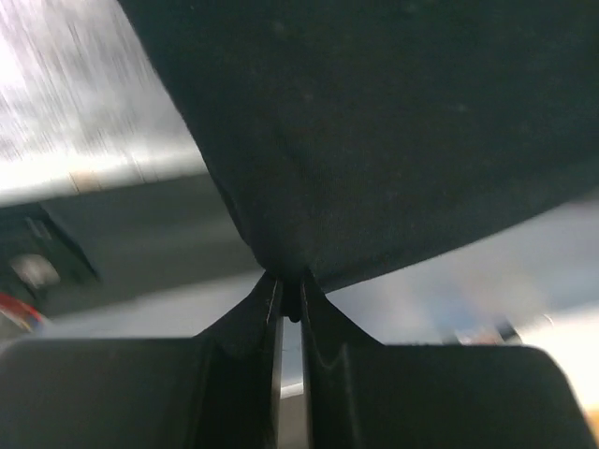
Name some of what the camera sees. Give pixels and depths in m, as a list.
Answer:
- black t-shirt (374, 140): 0.180 m

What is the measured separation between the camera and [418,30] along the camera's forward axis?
14.9cm

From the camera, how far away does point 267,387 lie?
0.092 metres

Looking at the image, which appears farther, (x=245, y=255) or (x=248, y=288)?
(x=248, y=288)

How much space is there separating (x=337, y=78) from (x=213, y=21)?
0.180 feet

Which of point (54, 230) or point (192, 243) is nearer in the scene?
point (54, 230)

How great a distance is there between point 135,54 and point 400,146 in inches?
4.96

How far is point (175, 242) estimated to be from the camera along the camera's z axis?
0.779 ft

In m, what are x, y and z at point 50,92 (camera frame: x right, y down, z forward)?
(-0.094, -0.053, 0.141)

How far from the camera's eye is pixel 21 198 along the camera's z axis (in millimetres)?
179

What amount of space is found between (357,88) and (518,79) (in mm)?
87

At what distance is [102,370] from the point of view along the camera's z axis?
0.104 ft

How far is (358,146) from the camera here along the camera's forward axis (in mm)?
180

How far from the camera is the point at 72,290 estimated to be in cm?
25.1

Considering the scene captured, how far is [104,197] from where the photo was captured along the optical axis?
0.192 m

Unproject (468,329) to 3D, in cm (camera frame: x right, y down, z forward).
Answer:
(20.4, 11.8, 42.2)

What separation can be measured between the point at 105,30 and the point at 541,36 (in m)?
0.186

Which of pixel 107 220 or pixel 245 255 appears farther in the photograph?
pixel 245 255
